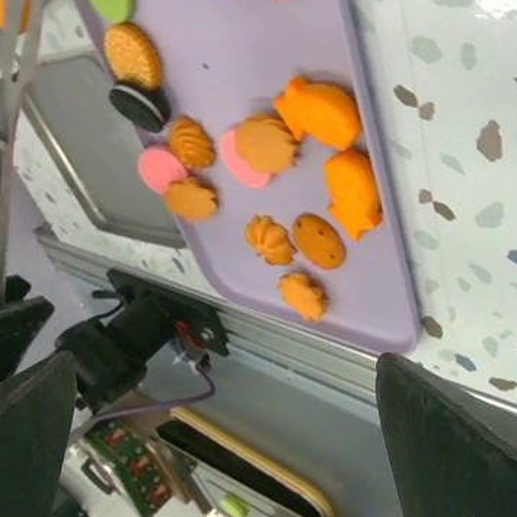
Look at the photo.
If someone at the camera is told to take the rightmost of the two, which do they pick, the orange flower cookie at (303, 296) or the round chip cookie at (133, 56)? The orange flower cookie
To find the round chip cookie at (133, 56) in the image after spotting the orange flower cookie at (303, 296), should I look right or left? Left
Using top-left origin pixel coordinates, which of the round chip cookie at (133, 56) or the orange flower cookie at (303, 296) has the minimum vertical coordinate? The round chip cookie
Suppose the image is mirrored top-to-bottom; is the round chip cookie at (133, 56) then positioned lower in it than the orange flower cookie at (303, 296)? Yes
